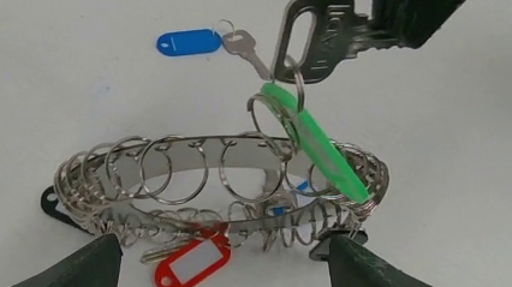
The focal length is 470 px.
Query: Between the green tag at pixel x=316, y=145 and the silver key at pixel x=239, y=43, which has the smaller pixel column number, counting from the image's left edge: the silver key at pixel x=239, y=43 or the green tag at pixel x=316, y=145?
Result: The silver key.
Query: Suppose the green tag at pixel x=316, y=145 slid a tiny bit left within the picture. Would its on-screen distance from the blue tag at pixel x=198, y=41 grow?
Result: No.
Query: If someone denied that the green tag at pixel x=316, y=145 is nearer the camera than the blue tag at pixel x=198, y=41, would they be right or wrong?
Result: Wrong.
